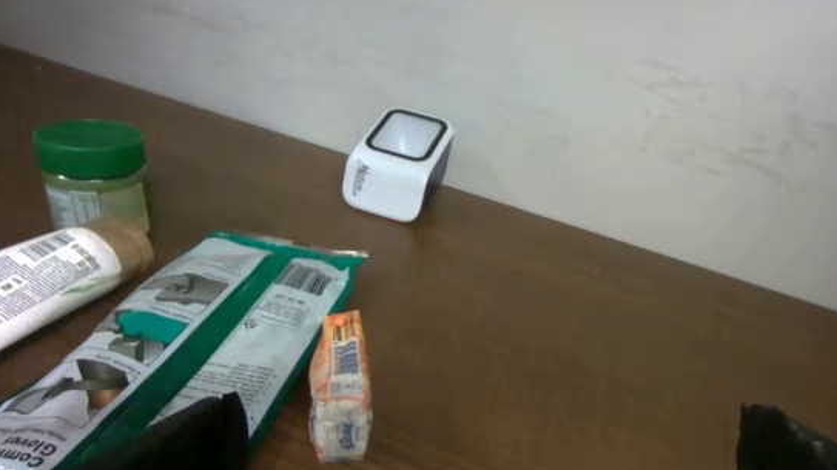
Question: Please estimate the fingertips' distance from the green cap. I need it in cm.
Answer: about 39.9 centimetres

Question: Given the gripper's current pointing direction, how far ahead of the fingertips is the orange-red packet, in cm?
Answer: about 12.7 centimetres

Question: The orange-red packet is on the left or the right of the end effector?
Answer: left

